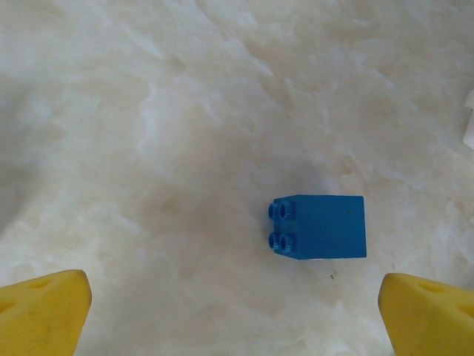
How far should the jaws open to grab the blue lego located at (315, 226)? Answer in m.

0.030 metres

